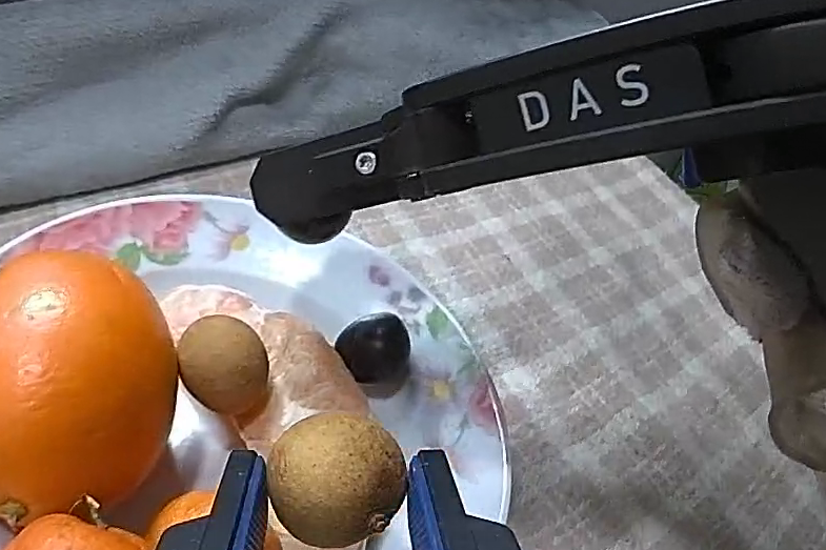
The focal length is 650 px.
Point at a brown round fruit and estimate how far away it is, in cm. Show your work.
Position in the image: (336, 466)
Edges: (268, 480), (405, 480)
Size in pixels = 405 - 268 = 137 px
Real size: about 2.5 cm
Distance = focal length * real size / size in pixels = 650 * 2.5 / 137 = 11.9 cm
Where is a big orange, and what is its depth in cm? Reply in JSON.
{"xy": [61, 351], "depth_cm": 13.7}
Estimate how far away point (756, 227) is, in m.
0.110
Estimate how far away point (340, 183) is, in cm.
14.1
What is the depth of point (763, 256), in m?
0.108
